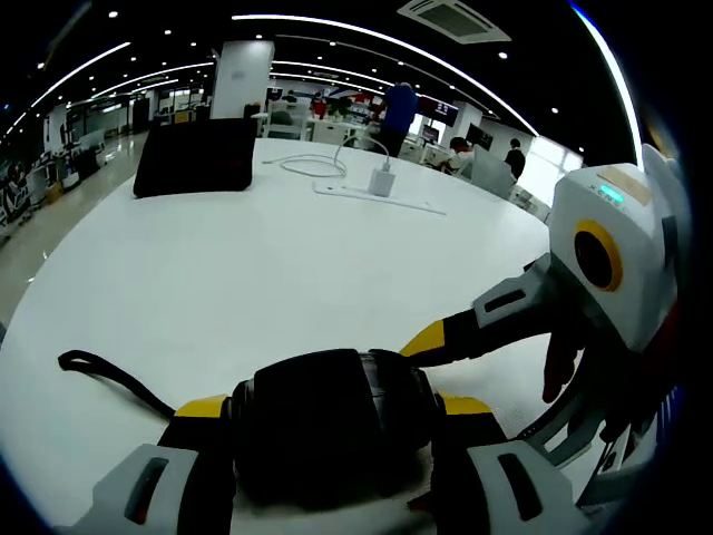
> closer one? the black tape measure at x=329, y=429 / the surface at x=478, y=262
the black tape measure at x=329, y=429
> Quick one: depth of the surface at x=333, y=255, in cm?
26.4 centimeters
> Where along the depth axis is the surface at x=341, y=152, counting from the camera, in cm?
75.5 centimeters
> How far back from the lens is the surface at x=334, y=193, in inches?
16.1 inches
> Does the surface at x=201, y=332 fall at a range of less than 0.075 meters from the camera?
no
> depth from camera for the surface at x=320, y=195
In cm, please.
39.2 centimeters
